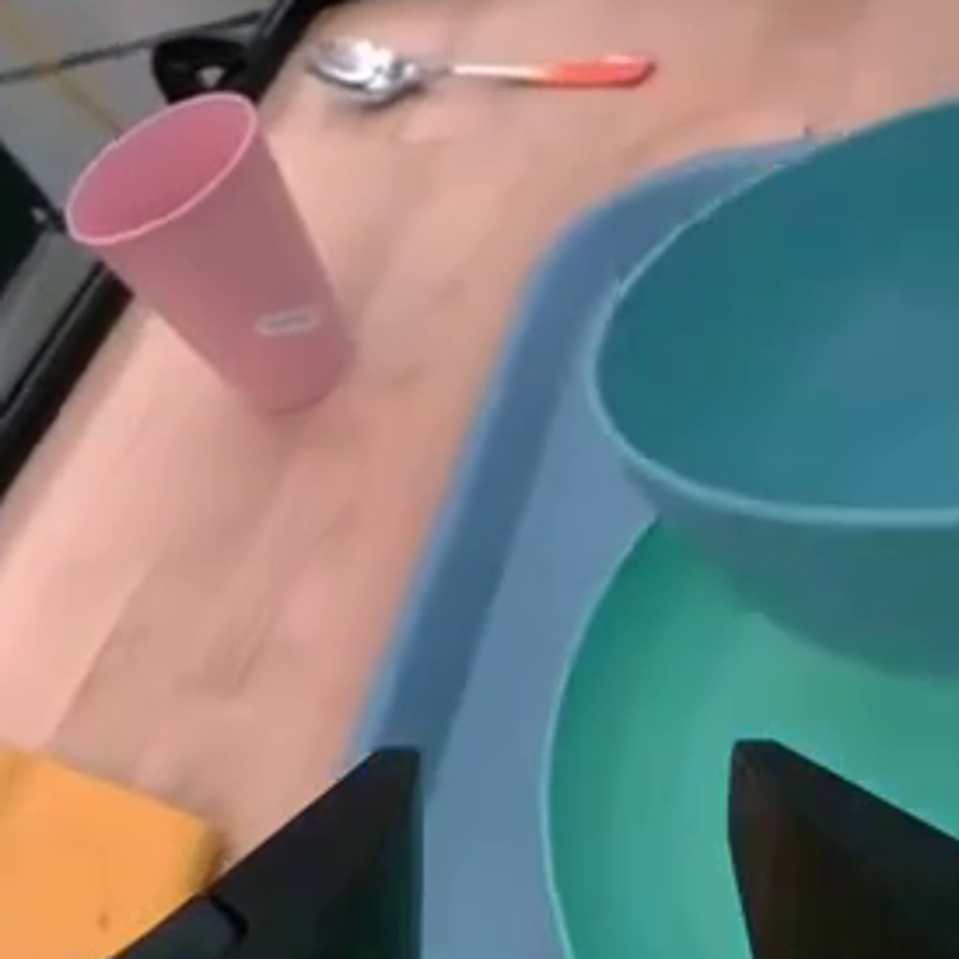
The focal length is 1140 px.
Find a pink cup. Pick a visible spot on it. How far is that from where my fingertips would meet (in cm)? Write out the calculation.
Where the fingertips would meet: at (565, 781), depth ≈ 11.0 cm
Pink cup: at (222, 295), depth ≈ 42.9 cm
Ahead = object depth - fingertip depth = 42.9 - 11.0 = 31.9 cm
Right of the fingertips ≈ -10.0 cm
Down from the fingertips ≈ -12.8 cm
Straight-line distance = √(ahead² + right² + down²) = √(31.9² + (-10.0)² + (-12.8)²) = 35.8 cm
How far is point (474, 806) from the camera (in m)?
0.330
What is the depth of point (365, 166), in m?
0.576
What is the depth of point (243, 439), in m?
0.485
